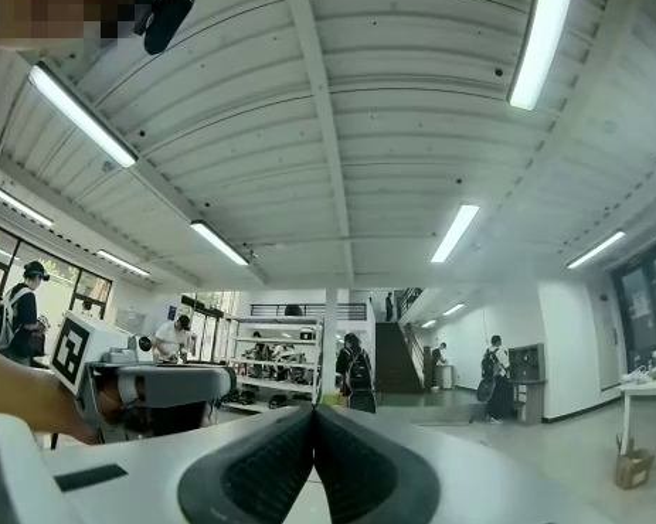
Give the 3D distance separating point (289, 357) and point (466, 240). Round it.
~358cm
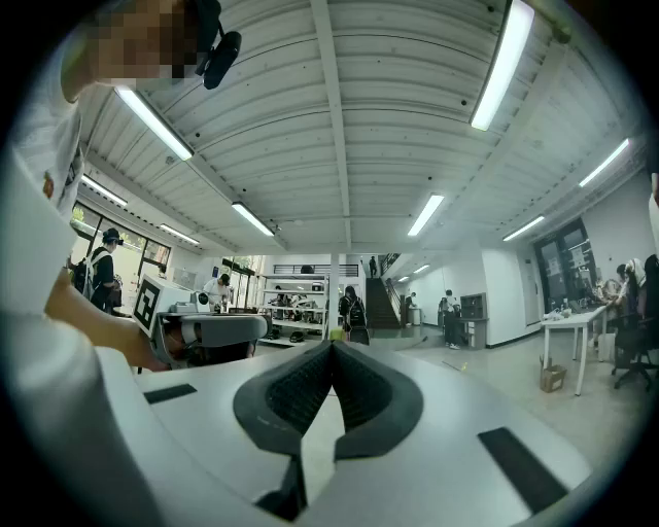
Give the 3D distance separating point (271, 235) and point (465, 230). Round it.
~470cm
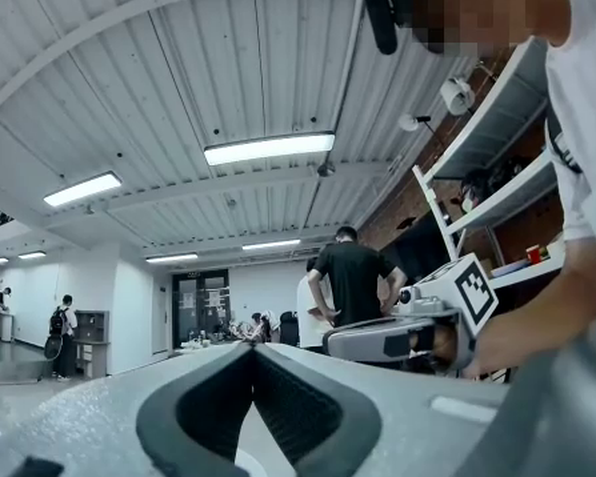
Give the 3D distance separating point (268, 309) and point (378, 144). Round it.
~377cm
